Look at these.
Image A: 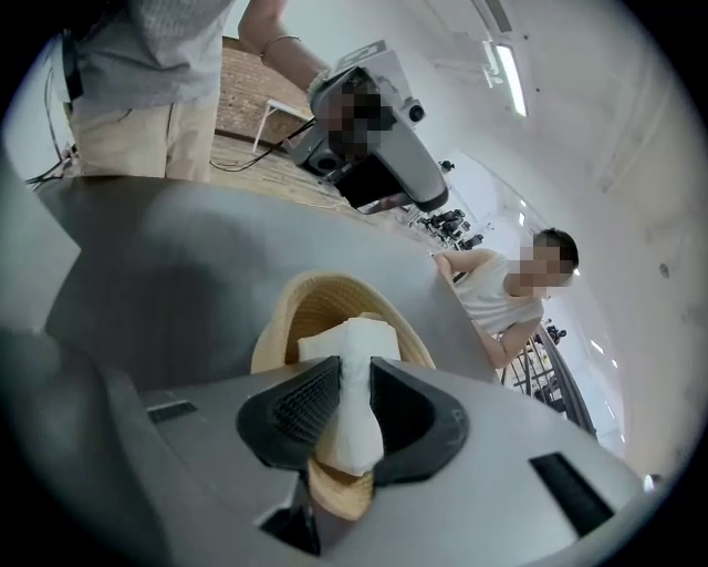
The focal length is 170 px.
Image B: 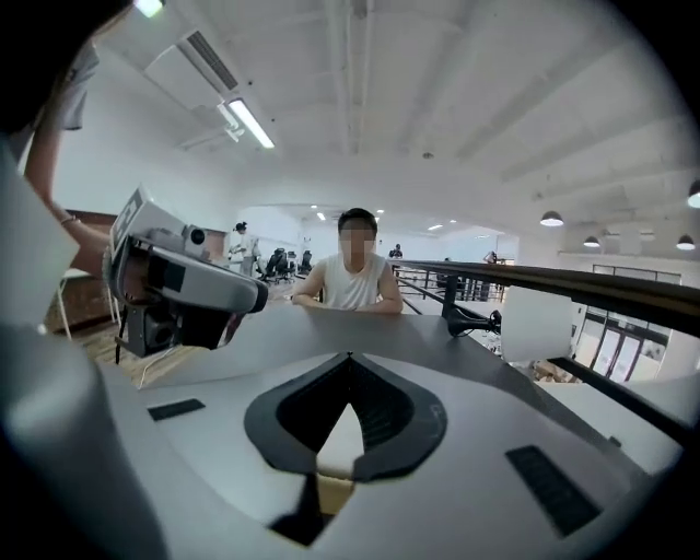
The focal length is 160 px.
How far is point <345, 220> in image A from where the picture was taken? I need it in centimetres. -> ~43.1 cm
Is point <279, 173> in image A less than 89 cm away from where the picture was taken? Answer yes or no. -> no
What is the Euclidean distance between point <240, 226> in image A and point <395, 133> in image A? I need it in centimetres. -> ~26.3 cm
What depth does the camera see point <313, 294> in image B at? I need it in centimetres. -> ~91.9 cm
